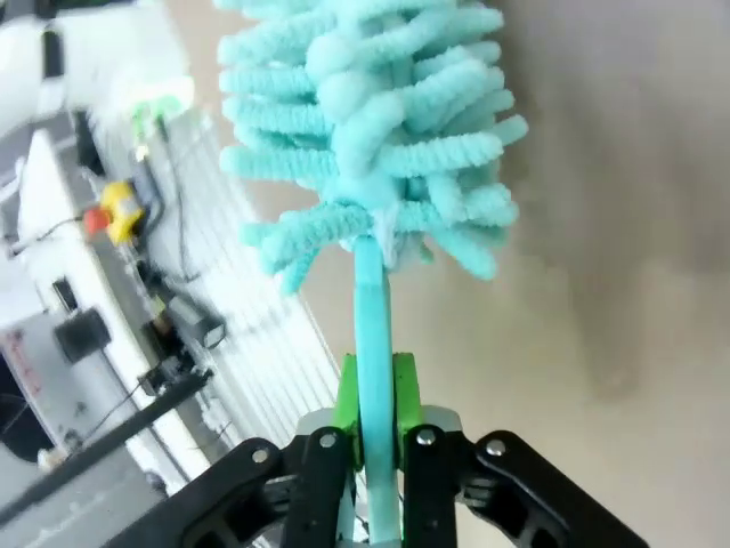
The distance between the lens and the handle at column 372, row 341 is 0.11m.
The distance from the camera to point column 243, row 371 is 0.63m.
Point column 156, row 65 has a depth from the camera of 0.37m.
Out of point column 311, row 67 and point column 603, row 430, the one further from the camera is point column 603, row 430.
